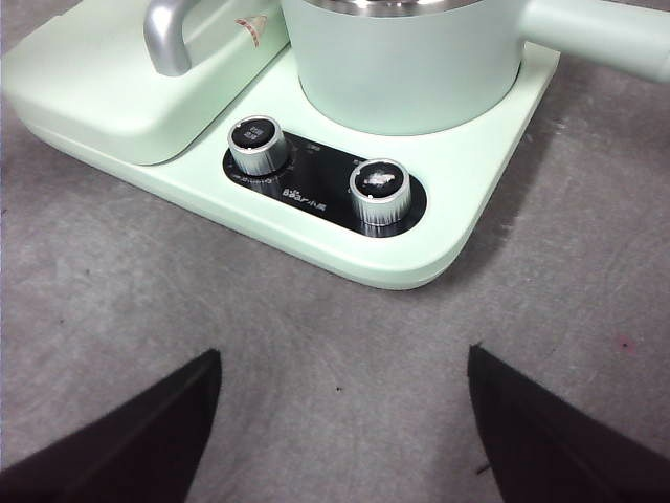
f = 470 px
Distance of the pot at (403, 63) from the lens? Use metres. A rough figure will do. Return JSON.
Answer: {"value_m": 0.25}
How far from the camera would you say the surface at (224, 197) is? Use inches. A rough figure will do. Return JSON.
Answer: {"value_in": 11}
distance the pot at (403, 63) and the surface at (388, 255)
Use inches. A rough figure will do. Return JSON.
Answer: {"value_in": 4}
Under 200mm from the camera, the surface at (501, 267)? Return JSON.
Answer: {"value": false}
